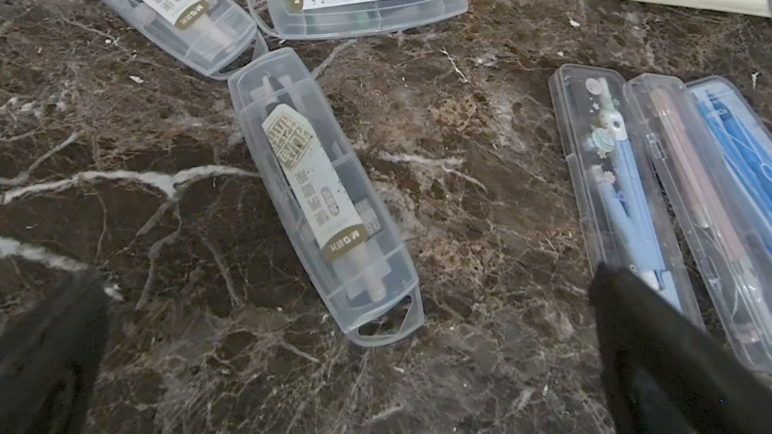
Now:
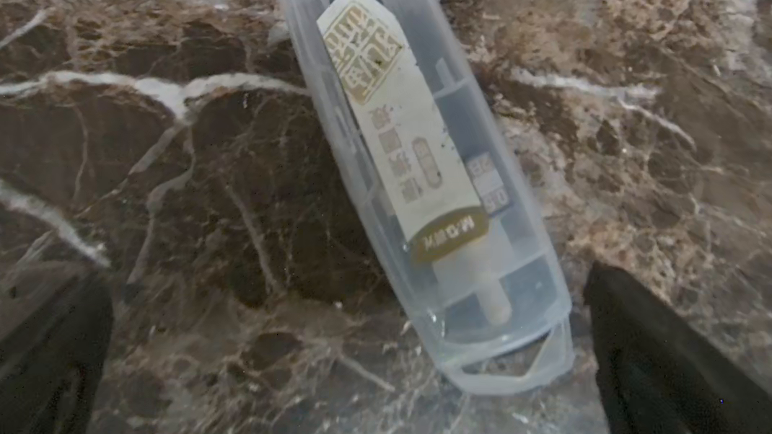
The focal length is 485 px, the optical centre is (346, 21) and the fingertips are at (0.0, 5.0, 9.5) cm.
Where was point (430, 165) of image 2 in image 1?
[332, 203]
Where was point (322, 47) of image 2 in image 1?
[265, 139]
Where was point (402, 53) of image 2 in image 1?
[312, 140]
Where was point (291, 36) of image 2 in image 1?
[244, 138]
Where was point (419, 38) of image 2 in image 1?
[322, 132]
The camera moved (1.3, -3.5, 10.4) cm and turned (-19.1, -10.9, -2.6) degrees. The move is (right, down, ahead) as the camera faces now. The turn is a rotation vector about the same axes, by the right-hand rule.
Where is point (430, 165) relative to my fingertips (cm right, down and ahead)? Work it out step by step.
Same point in image 1: (332, 203)
Lens distortion: small, but non-square pixels can throw off triangulation
Depth ≈ 13.3 cm
Right of the camera ≈ 2.3 cm
Down from the camera ≈ 3.7 cm
From the fingertips = (right, down, depth) − fingertips = (2.3, 3.7, 13.3) − (0.0, 5.0, 9.5) = (2.3, -1.3, 3.8) cm
Between the fingers? no
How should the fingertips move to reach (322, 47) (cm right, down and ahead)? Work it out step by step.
Same point in image 1: (265, 139)
Lens distortion: small, but non-square pixels can throw off triangulation
Depth ≈ 14.1 cm
Right of the camera = (x − centre x) × depth ÷ focal length = (322 − 346) × 14.1 ÷ 485 = -0.7 cm
Down from the camera = (y − centre y) × depth ÷ focal length = (47 − 21) × 14.1 ÷ 485 = 0.8 cm
From the fingertips = (right, down, depth) − fingertips = (-0.7, 0.8, 14.1) − (0.0, 5.0, 9.5) = (-0.7, -4.2, 4.6) cm
Between the fingers? no
